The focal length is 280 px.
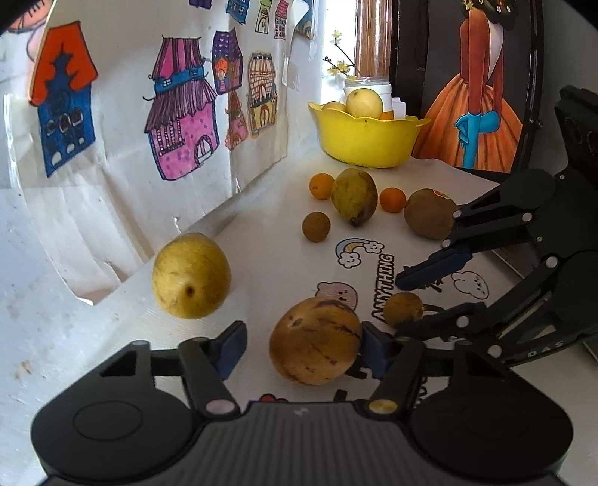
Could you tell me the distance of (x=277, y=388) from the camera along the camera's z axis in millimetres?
143

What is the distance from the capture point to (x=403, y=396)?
0.208 ft

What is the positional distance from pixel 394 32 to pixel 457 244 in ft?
2.427

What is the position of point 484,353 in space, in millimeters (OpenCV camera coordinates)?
(68, 35, 83)

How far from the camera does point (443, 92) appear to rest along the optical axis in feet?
2.221

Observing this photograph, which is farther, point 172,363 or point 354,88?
point 354,88

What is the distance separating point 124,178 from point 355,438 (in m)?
0.175

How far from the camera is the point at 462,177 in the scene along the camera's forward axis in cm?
47.8

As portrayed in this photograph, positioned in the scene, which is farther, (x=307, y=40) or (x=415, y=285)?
(x=307, y=40)

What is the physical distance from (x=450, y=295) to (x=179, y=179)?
237 mm

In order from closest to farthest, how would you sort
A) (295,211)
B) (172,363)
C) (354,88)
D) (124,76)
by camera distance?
(172,363) → (124,76) → (295,211) → (354,88)

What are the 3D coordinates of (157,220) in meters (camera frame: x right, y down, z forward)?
(-0.099, -0.027, 0.171)

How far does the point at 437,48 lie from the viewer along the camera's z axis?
58.1 centimetres

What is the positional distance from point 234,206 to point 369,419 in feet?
0.867

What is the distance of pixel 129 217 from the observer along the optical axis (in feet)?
0.476

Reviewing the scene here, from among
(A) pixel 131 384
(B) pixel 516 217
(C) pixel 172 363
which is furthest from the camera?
(B) pixel 516 217

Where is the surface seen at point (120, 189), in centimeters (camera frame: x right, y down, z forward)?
(-11.0, -4.2, 13.8)

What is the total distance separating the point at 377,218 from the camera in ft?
1.016

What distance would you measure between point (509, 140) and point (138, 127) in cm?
126.3

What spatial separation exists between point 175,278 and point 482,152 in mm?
1118

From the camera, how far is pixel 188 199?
0.202 meters

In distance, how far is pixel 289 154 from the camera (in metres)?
0.422

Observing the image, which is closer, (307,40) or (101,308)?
(101,308)
